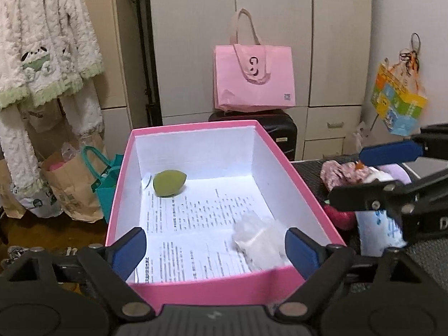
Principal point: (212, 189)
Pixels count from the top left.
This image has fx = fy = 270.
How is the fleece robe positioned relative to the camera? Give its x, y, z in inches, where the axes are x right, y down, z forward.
-22.5, -16.4, 26.0

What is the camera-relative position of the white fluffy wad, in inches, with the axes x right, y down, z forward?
2.1, 3.4, 12.1

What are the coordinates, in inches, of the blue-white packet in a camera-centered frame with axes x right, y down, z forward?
8.5, 3.2, 11.8

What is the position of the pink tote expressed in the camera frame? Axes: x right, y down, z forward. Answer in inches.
6.2, -14.1, 39.1

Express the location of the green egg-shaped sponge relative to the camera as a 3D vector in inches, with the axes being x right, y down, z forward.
-2.8, 0.9, 17.2

